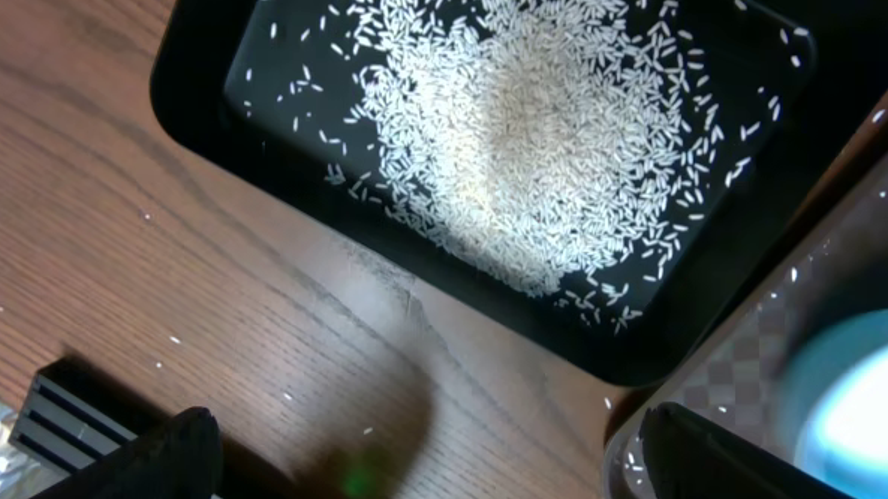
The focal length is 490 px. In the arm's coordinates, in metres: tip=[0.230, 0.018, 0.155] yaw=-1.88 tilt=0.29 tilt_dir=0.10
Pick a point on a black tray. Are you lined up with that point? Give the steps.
Black tray: at (219, 29)
Spot straight below the gripper: (461, 266)
Error right in the picture: about -0.120 m
Error up in the picture: about 0.115 m
Picture right, in the arm's axes = (cos(yaw), sin(yaw)) = (cos(-1.88), sin(-1.88)) = (-0.304, -0.953)
Picture up, in the arm's axes = (-sin(yaw), cos(yaw)) = (0.953, -0.304)
Move = error right * picture right + error up * picture up = -0.120 * (-0.304, -0.953) + 0.115 * (0.953, -0.304) = (0.146, 0.079) m
New position = tip + move = (0.230, 0.018) + (0.146, 0.079) = (0.376, 0.097) m
Distance to move = sqrt(0.146^2 + 0.079^2) = 0.166 m
Lined up (within 0.02 m)? 0.166 >= 0.02, so no
